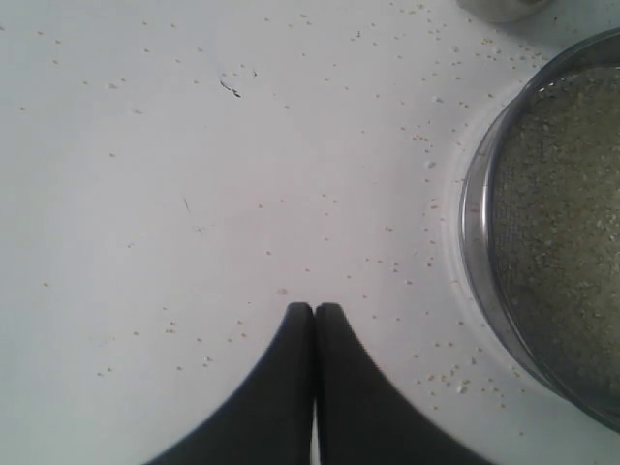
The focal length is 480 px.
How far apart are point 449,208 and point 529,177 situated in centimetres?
4.8

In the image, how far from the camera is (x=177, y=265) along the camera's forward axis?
0.256m

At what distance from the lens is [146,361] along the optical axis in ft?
0.813

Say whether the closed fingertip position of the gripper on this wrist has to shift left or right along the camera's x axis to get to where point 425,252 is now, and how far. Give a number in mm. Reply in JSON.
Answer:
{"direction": "right", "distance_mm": 64}

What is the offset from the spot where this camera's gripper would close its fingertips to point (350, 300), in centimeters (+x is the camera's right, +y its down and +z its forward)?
(2.1, 1.7, 14.2)

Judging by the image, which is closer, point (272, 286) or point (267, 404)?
point (267, 404)

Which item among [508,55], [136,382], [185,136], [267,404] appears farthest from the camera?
[508,55]

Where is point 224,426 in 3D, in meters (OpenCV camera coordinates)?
(-0.012, 0.030, 0.067)

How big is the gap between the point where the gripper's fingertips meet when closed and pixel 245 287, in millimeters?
143

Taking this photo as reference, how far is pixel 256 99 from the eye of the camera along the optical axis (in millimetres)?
274

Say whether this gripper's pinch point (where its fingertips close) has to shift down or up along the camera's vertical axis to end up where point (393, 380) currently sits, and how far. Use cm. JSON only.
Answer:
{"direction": "down", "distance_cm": 5.9}

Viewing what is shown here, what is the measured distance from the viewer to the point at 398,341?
26.1cm

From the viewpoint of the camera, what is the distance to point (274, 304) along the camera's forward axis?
258 millimetres

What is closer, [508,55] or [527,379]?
[527,379]

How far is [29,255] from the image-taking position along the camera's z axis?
250 mm

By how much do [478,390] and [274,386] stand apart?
8.56 inches

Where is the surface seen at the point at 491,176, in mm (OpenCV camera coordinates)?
(90, -17, 236)

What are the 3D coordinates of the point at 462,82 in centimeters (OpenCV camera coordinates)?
(9.2, -7.7, 28.7)

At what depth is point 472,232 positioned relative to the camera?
27.5 cm

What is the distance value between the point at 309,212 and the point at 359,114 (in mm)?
65

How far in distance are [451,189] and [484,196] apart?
19 millimetres

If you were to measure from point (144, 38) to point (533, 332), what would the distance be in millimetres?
272

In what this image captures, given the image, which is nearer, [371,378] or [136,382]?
[371,378]

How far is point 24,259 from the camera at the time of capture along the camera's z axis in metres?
0.250

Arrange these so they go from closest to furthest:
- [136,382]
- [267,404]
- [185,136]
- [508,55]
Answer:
[267,404]
[136,382]
[185,136]
[508,55]

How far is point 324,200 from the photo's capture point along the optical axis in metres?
0.269

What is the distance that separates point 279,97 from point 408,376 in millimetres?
171
